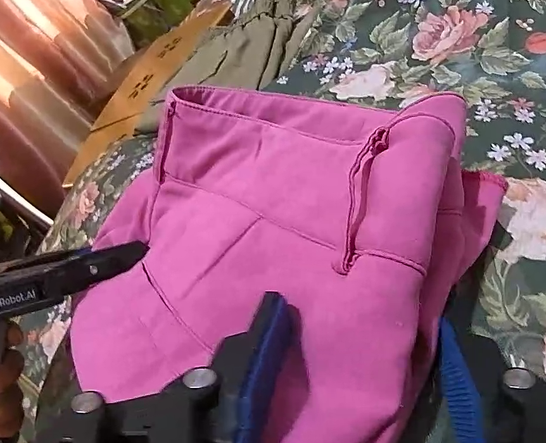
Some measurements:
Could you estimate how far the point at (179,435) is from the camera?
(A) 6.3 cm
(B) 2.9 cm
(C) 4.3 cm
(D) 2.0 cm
(A) 6.3 cm
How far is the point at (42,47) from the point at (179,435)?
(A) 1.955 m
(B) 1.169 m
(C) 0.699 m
(A) 1.955 m
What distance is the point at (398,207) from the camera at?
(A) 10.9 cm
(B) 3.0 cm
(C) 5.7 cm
(A) 10.9 cm
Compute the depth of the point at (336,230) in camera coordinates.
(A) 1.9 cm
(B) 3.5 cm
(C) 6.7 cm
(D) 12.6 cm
(D) 12.6 cm
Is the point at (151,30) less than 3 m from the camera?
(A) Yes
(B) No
(A) Yes
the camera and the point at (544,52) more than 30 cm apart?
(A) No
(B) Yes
(A) No
